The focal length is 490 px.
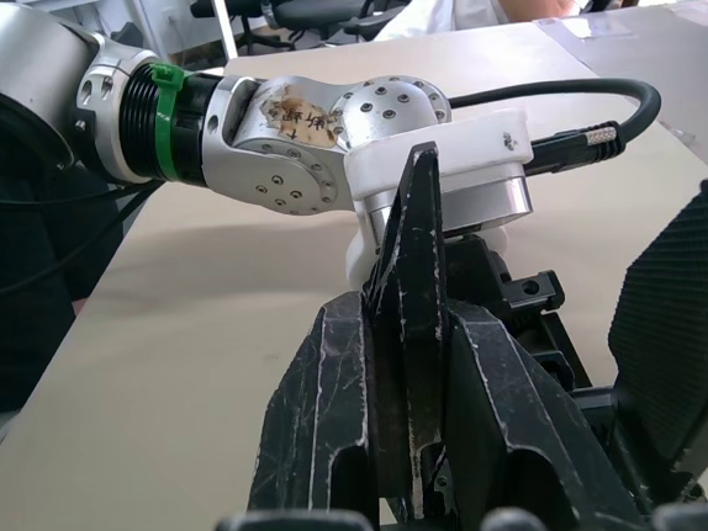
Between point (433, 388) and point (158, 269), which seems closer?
point (433, 388)

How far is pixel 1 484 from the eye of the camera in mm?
185

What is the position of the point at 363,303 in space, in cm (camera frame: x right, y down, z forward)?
(0.2, 0.7, 8.5)

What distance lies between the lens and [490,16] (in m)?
1.144

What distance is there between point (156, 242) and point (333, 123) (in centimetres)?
15.3

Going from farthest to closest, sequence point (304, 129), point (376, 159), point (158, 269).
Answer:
point (158, 269), point (304, 129), point (376, 159)

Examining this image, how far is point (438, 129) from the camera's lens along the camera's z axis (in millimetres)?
126

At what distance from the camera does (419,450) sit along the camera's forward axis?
0.082 m

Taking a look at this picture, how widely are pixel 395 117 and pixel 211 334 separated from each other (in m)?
0.133

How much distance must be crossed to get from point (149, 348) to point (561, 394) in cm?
21.2

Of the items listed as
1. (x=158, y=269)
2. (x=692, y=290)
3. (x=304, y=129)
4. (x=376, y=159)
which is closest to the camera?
(x=692, y=290)

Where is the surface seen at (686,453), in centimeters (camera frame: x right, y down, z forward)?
(5.8, 3.3, 8.1)

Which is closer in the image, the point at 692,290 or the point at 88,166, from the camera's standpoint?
the point at 692,290

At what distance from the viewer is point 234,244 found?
0.289 metres

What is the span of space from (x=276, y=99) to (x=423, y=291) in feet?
0.540

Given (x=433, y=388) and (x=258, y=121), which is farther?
(x=258, y=121)

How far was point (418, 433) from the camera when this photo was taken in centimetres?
8.1

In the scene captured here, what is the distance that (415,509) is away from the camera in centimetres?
8.5

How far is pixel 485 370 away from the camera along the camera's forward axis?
0.066 meters

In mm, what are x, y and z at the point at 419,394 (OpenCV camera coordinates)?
(11, 21, 79)

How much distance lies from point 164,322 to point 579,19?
597mm

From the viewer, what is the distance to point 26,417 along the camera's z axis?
0.688 feet

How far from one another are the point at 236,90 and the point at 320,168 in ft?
0.165
